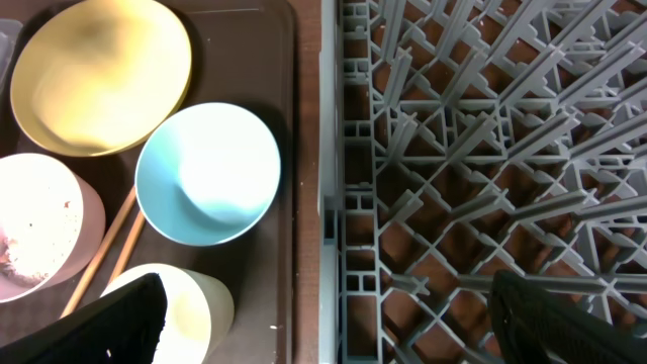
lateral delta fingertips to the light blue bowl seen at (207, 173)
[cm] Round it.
Left: 11 centimetres

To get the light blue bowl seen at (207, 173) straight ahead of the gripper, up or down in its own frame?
Down

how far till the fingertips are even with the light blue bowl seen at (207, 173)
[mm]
208 millimetres

